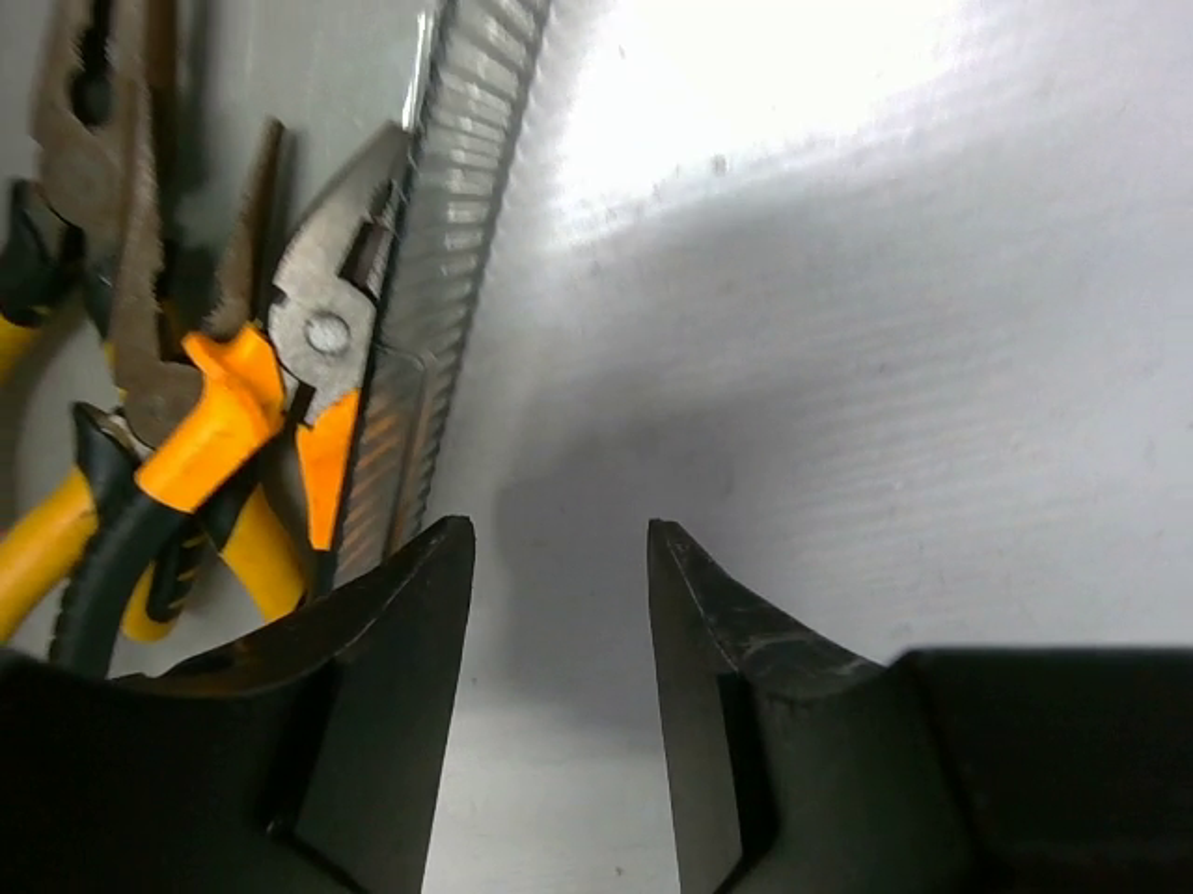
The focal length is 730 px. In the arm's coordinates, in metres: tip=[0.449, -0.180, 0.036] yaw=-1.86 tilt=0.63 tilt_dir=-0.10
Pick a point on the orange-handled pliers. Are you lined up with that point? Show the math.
Orange-handled pliers: pixel (301, 364)
Where the gripper would land if lowered vertically: (570, 507)
Error right in the image ≈ -0.050 m
Error up in the image ≈ 0.034 m
Image right, in the arm's axes = (cos(yaw), sin(yaw)) = (cos(-1.86), sin(-1.86)) = (-0.285, -0.958)
Image up, in the arm's axes = (-sin(yaw), cos(yaw)) = (0.958, -0.285)
Move = error right * image right + error up * image up = -0.050 * (-0.285, -0.958) + 0.034 * (0.958, -0.285) = (0.047, 0.038) m
Target = tip + move = (0.449, -0.180) + (0.047, 0.038) = (0.496, -0.142) m
Distance to move = sqrt(0.047^2 + 0.038^2) = 0.060 m
Lined up (within 0.02 m)? 0.060 >= 0.02, so no
